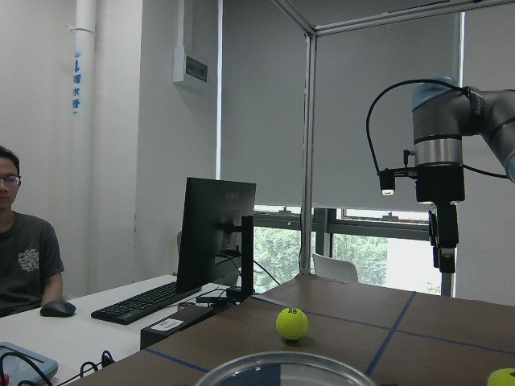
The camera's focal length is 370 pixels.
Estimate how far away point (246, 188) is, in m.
1.386
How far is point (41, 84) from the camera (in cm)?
239.2
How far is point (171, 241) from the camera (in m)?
2.603
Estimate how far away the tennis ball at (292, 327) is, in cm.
74.0
